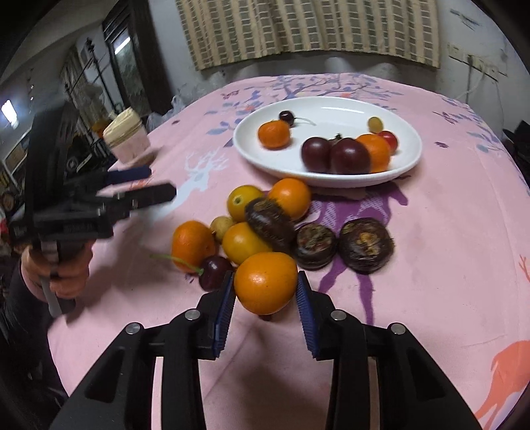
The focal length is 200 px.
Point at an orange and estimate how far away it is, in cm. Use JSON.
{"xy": [265, 279], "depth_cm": 10.2}
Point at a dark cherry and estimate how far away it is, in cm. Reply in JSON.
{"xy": [350, 157], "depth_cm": 16.5}
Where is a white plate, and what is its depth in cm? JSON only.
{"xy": [334, 115], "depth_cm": 30.0}
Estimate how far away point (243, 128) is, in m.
0.275
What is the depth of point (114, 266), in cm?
19.4
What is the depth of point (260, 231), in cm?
13.9
